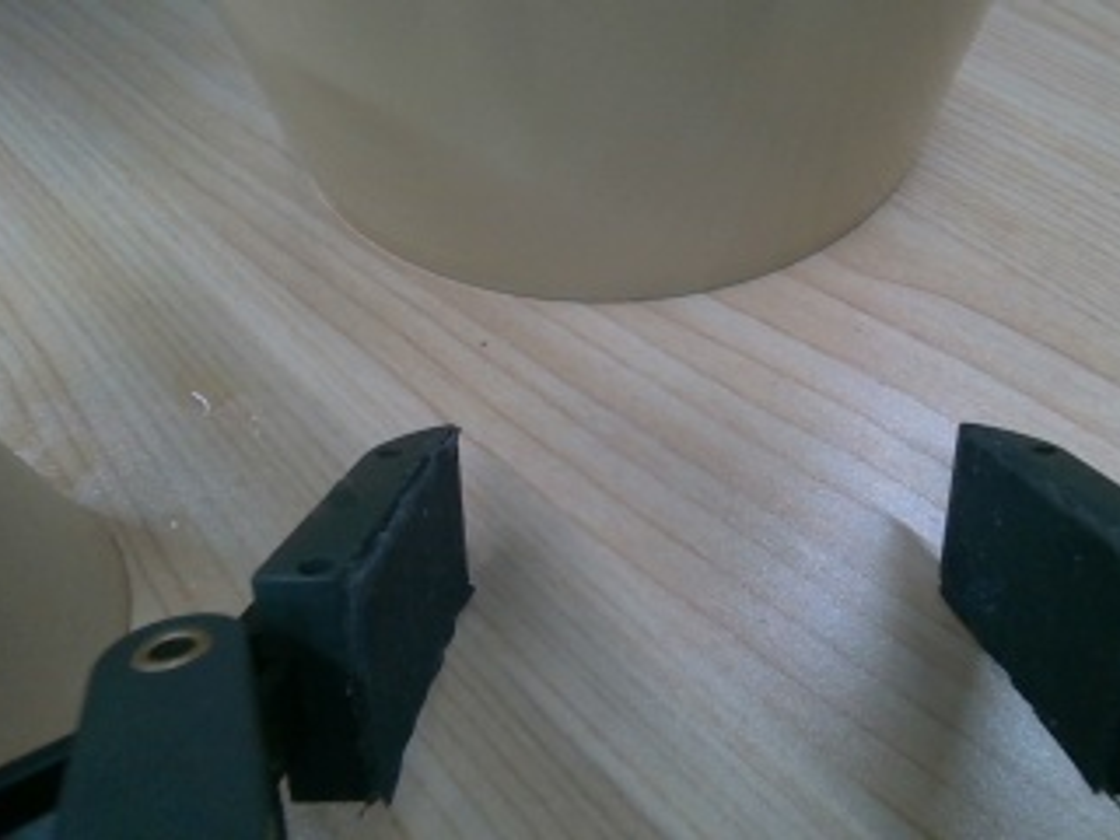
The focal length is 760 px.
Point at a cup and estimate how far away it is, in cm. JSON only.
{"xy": [586, 148], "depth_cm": 10.3}
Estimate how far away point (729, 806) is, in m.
0.091
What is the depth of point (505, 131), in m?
0.101
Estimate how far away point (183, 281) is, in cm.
13.3
